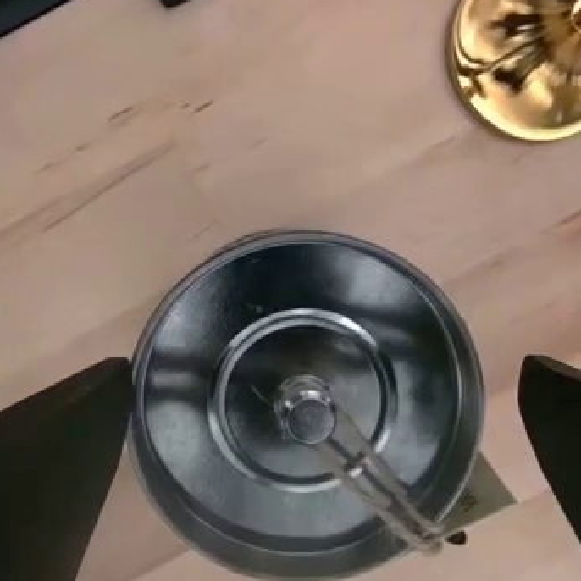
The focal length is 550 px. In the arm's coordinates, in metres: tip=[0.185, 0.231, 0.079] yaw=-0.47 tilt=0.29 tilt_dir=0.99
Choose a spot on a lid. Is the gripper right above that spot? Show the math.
Lid: at (305, 336)
Where the gripper would land: (328, 379)
Gap right in the picture ~ -0.006 m
Gap up in the picture ~ 0.009 m
Picture right, in the arm's axes = (cos(yaw), sin(yaw)) = (cos(-0.47), sin(-0.47)) = (0.892, -0.453)
Picture up, in the arm's axes = (-sin(yaw), cos(yaw)) = (0.453, 0.892)
Move = gap right * picture right + gap up * picture up = -0.006 * (0.892, -0.453) + 0.009 * (0.453, 0.892) = (-0.001, 0.011) m
New position = tip + move = (0.185, 0.231) + (-0.001, 0.011) = (0.184, 0.242) m
Distance to move = sqrt((-0.001)**2 + 0.011**2) = 0.011 m
Lined up (within 0.02 m)? 0.011 < 0.02, so yes
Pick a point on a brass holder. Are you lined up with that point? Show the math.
Brass holder: at (542, 29)
Where the gripper would land: (328, 379)
Gap right in the picture ~ 0.083 m
Gap up in the picture ~ 0.101 m
Picture right, in the arm's axes = (cos(yaw), sin(yaw)) = (cos(-0.47), sin(-0.47)) = (0.892, -0.453)
Picture up, in the arm's axes = (-sin(yaw), cos(yaw)) = (0.453, 0.892)
Move = gap right * picture right + gap up * picture up = 0.083 * (0.892, -0.453) + 0.101 * (0.453, 0.892) = (0.120, 0.052) m
New position = tip + move = (0.185, 0.231) + (0.120, 0.052) = (0.305, 0.283) m
Distance to move = sqrt(0.120**2 + 0.052**2) = 0.131 m
Lined up (within 0.02 m)? 0.131 >= 0.02, so no
